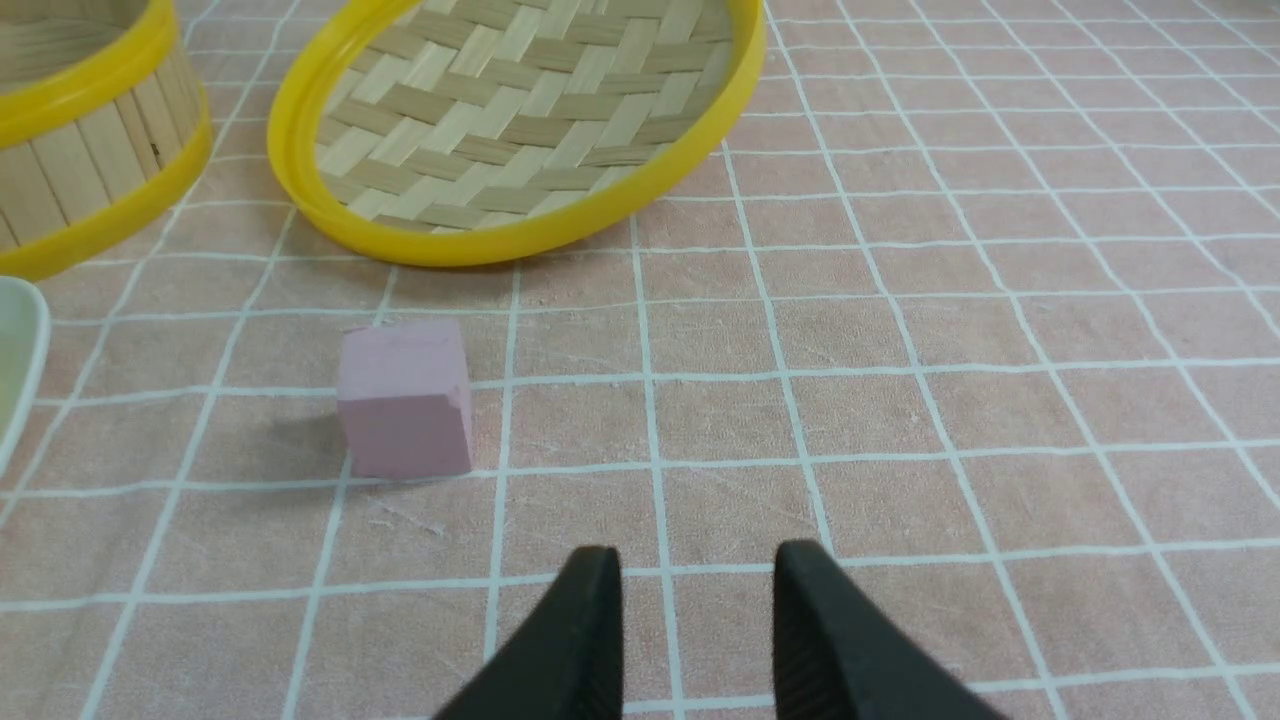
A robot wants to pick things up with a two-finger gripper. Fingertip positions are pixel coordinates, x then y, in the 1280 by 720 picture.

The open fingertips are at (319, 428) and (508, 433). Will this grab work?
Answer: Yes

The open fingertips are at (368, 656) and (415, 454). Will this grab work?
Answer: No

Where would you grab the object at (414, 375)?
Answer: [[321, 426], [508, 412]]

